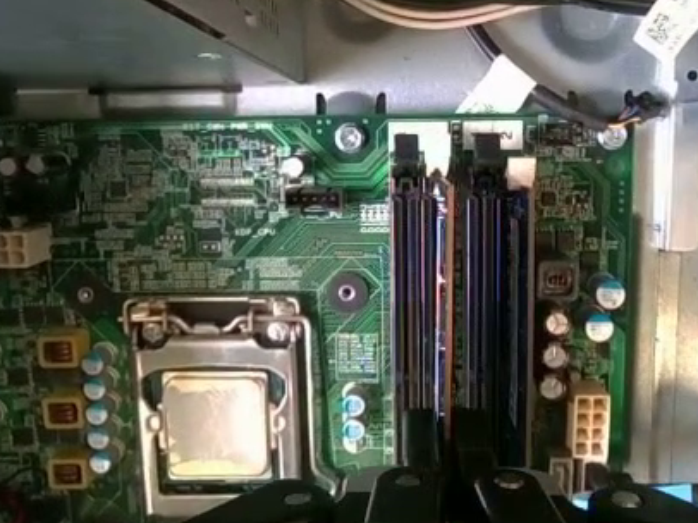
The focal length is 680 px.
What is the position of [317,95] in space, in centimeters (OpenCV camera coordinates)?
(-0.9, -4.7, 19.2)

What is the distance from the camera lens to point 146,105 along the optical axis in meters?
0.192

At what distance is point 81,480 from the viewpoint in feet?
0.674

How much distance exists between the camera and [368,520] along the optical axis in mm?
103

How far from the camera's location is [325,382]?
0.199m

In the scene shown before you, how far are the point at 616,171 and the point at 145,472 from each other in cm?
16.0

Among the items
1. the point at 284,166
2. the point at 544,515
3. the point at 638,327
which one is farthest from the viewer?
the point at 638,327

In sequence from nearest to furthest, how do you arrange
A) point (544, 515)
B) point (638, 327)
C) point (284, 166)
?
point (544, 515), point (284, 166), point (638, 327)

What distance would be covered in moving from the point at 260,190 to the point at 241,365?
50 mm

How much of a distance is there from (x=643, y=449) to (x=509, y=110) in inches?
4.52

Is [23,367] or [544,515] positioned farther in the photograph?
[23,367]

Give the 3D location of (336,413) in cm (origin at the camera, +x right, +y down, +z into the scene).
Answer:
(-0.4, 4.4, 20.1)

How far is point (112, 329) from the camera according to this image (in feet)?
0.658

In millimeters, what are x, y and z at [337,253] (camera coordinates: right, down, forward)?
(-3, -2, 192)

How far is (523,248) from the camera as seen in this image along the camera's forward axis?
179 millimetres

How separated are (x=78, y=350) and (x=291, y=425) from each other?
0.063 metres

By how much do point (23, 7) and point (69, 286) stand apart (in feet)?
0.449

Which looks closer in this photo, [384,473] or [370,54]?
[384,473]

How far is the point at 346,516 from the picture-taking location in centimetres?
11.4

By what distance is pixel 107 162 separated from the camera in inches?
7.56

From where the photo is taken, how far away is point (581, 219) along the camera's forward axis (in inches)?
7.31

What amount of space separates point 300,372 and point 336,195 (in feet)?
0.172

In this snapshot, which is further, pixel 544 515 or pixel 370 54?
pixel 370 54
